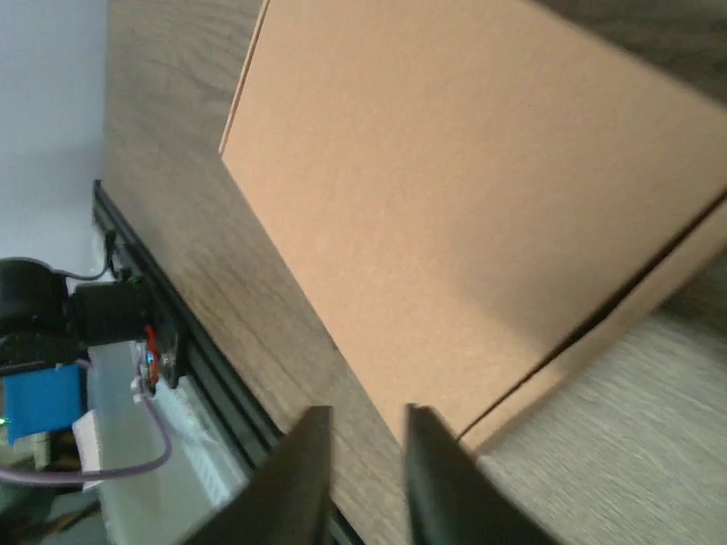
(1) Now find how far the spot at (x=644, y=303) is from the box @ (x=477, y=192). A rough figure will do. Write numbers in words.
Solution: two inches
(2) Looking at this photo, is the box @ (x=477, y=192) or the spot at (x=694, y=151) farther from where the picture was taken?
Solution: the box @ (x=477, y=192)
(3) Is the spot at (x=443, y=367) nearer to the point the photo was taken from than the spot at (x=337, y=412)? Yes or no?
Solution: yes
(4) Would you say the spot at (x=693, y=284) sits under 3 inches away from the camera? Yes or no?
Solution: no
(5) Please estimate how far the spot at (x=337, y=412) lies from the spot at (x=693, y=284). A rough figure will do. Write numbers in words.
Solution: seven inches
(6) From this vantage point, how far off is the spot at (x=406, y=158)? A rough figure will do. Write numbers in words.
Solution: six inches
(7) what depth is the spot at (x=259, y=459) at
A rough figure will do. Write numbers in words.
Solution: twelve inches
